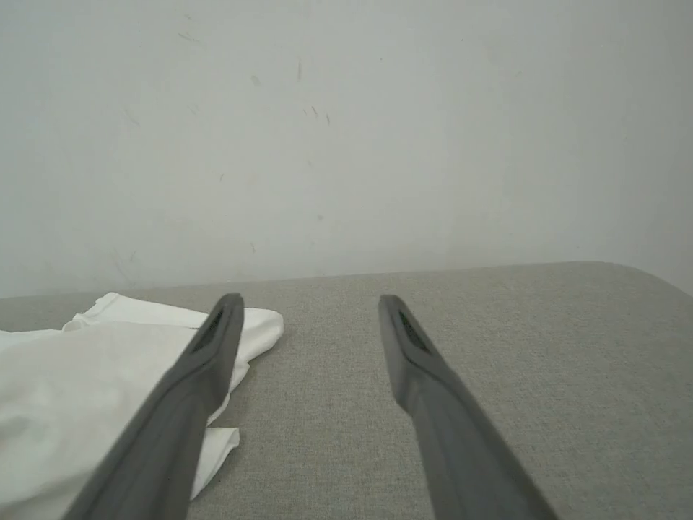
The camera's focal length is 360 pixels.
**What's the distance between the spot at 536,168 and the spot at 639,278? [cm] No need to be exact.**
approx. 21 cm

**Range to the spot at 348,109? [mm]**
approx. 519 mm

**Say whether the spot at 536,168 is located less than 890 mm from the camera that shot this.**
yes

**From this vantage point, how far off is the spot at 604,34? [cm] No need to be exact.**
approx. 49 cm

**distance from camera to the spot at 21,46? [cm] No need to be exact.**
approx. 46 cm

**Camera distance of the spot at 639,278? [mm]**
approx. 468 mm

